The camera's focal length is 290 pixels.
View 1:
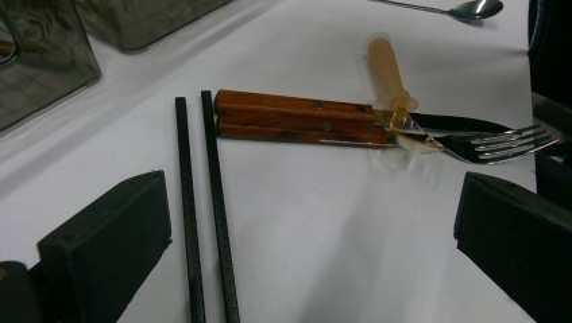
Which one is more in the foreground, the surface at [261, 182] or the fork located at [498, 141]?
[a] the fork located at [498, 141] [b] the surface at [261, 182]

b

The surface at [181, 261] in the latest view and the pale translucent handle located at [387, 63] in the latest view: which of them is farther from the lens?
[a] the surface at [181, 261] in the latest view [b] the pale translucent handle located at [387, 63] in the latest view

b

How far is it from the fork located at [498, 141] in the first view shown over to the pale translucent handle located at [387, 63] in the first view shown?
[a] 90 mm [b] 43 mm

a

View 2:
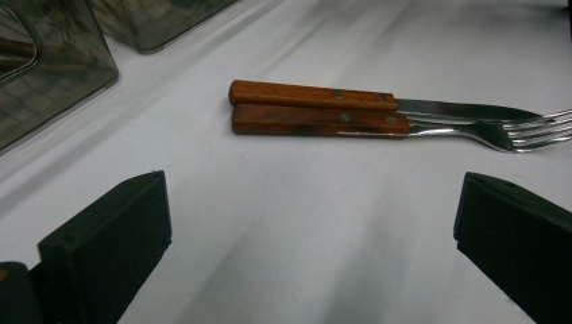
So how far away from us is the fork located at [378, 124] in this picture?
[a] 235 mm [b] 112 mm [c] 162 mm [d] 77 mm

c

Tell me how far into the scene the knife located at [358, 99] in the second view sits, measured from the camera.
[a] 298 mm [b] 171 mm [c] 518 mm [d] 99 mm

b

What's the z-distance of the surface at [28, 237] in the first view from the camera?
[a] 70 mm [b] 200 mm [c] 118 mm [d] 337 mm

c

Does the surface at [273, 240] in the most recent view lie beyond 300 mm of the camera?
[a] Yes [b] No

b

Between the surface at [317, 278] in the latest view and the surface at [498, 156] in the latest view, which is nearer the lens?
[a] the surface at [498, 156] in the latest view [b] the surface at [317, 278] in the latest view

b

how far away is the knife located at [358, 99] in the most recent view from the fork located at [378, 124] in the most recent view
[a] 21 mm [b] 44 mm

a

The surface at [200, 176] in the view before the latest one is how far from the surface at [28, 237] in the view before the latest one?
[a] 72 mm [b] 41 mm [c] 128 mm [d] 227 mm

a

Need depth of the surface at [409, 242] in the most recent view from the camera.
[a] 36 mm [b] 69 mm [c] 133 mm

c

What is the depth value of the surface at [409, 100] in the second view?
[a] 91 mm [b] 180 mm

b

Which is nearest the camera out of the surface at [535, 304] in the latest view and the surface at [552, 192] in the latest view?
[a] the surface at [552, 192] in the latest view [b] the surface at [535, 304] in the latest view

b

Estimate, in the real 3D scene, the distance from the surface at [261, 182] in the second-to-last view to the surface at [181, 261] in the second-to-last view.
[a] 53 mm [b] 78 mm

a

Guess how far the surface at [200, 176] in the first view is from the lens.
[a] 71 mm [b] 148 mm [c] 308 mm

b

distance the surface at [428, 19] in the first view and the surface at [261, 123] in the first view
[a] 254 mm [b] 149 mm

a

